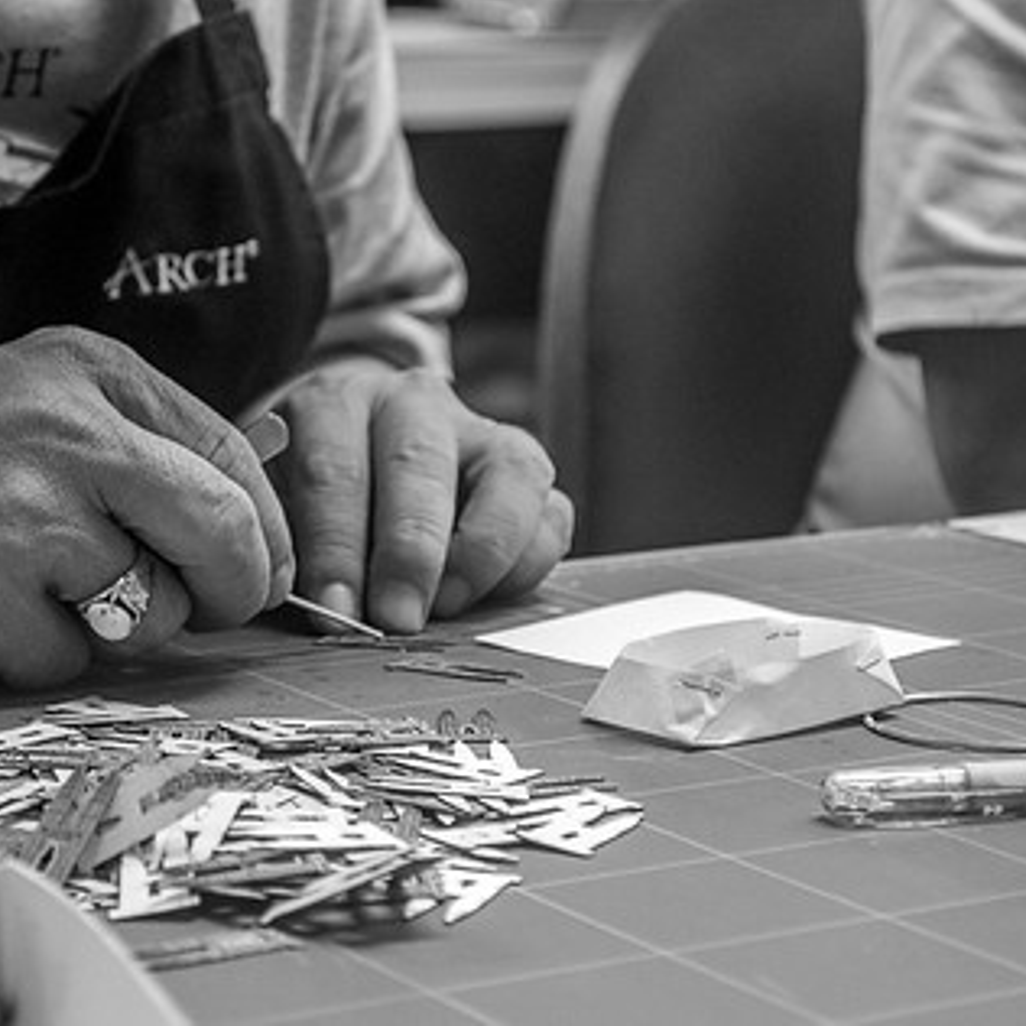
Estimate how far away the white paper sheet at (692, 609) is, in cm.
109.1
